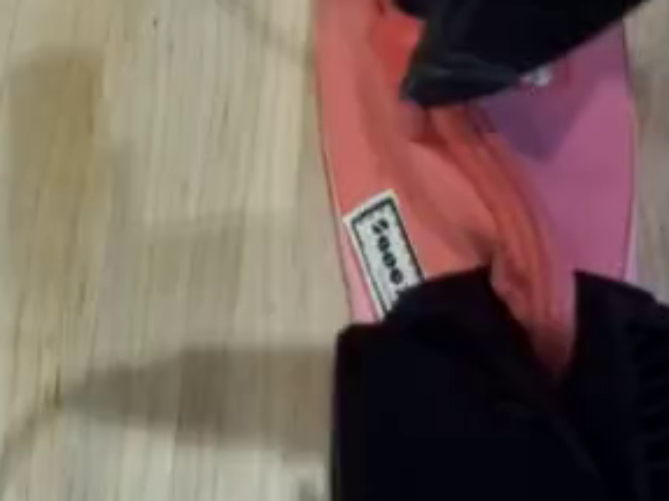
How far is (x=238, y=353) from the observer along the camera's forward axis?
10.73 inches

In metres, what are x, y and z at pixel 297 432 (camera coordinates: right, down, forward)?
(-0.012, 0.057, 0.266)

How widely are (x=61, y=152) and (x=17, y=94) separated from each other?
2.8 cm

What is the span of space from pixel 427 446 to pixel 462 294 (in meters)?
0.045

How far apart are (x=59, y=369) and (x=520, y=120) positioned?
169mm

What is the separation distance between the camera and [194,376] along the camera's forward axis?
27.1 cm

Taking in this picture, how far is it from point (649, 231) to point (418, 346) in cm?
14.4

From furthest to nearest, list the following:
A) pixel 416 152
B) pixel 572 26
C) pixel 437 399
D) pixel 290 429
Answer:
1. pixel 290 429
2. pixel 416 152
3. pixel 437 399
4. pixel 572 26

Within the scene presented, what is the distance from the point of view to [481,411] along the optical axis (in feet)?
0.482

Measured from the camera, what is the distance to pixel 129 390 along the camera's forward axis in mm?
272

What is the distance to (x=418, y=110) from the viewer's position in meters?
0.193

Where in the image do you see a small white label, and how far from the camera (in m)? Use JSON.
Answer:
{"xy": [376, 255], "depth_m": 0.208}

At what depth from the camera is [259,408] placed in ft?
0.881

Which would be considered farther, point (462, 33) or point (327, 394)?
point (327, 394)

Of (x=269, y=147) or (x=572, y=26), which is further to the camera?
(x=269, y=147)

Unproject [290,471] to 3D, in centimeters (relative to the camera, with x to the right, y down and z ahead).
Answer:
(-1.4, 6.8, 26.4)

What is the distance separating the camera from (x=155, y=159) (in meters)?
0.287

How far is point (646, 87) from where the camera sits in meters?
0.285
